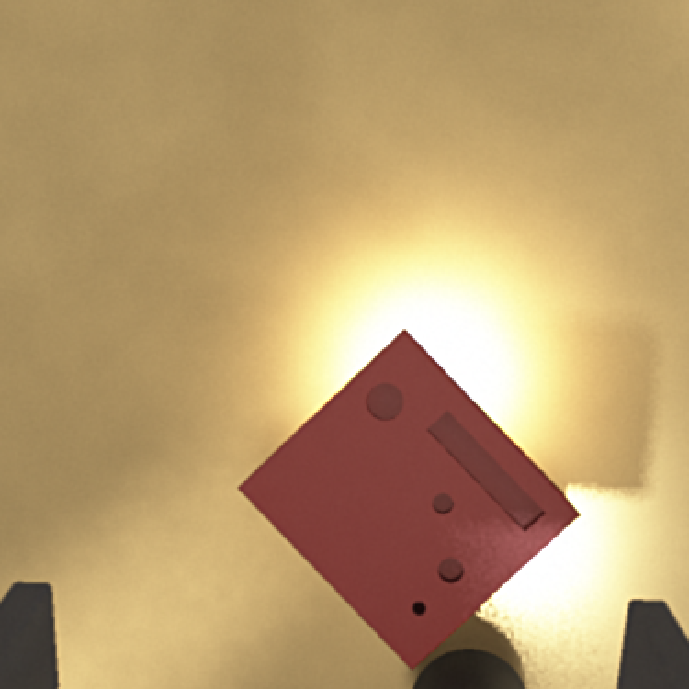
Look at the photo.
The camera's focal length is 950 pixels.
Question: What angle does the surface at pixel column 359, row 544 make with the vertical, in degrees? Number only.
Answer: 90

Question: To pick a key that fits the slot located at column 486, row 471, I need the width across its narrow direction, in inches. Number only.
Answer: 0.3

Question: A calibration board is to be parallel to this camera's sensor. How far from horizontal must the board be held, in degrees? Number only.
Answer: 6

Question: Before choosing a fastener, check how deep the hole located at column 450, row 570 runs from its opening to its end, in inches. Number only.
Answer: 0.2

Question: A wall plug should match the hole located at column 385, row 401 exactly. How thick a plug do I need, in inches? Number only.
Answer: 0.4

